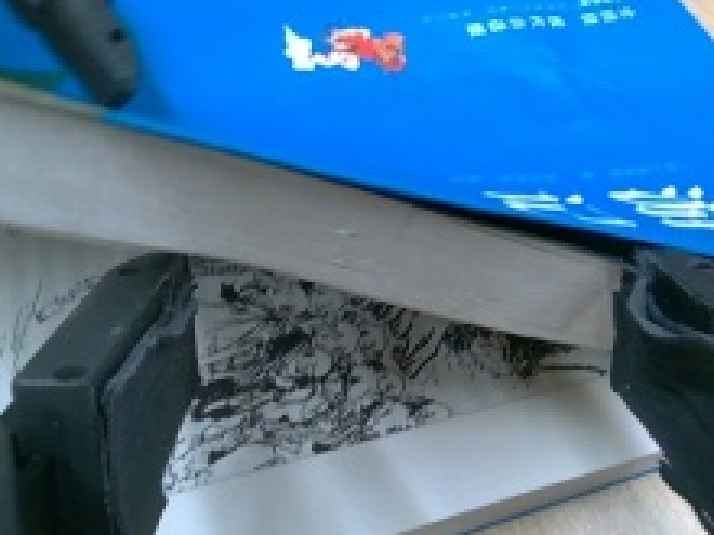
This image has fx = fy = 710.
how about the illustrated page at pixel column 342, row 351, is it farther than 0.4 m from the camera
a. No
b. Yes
a.
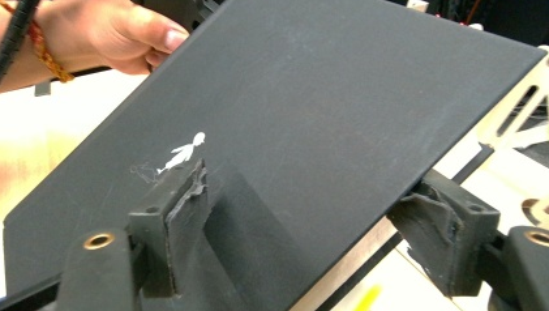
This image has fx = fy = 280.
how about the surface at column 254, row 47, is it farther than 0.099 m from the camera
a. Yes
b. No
a.
